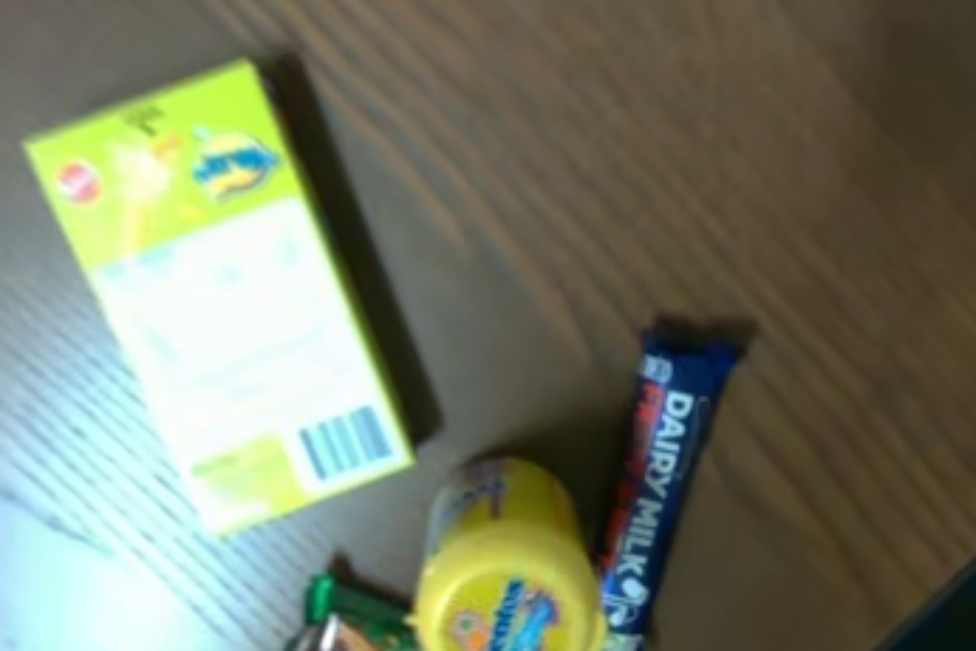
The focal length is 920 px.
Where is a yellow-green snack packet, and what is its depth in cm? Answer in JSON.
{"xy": [168, 171], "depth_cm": 30.3}
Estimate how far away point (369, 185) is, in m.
0.336
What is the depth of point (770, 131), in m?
0.344
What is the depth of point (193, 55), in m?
0.322
